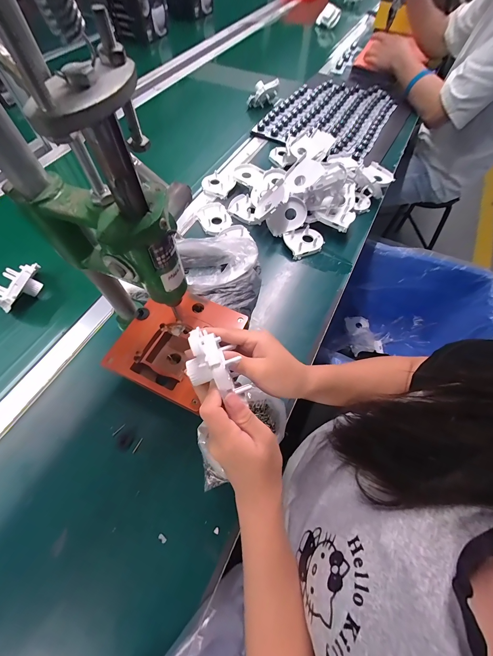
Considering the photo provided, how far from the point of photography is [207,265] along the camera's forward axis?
50.6 centimetres

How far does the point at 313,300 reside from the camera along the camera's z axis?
481 mm

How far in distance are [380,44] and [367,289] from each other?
709mm

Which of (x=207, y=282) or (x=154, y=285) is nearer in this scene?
(x=154, y=285)

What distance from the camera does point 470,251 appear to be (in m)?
1.16

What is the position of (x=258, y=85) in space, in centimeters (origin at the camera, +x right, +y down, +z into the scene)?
(3.4, -69.6, 74.3)

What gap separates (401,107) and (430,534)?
0.99 m

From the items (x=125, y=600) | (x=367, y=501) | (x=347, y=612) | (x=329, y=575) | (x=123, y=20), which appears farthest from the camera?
(x=123, y=20)

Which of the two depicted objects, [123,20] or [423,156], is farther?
[123,20]

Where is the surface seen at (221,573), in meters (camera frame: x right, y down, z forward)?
(-0.029, 0.288, 0.304)

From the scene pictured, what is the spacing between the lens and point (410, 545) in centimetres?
20.1

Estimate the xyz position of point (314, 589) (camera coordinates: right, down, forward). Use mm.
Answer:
(59, 228, 225)

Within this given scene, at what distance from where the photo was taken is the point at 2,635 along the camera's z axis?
276 millimetres

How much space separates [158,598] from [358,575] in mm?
232

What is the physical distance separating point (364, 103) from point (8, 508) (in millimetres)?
1180

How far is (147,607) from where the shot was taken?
0.948 feet

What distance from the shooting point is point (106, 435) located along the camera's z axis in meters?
0.36

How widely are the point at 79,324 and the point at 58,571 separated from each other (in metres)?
0.33

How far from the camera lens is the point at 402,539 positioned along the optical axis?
0.21m

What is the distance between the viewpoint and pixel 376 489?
0.25m

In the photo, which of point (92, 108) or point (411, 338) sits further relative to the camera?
point (411, 338)

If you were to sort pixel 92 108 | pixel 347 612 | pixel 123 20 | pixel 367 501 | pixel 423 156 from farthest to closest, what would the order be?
pixel 123 20 > pixel 423 156 > pixel 367 501 > pixel 347 612 > pixel 92 108

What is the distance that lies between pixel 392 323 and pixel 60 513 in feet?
3.12
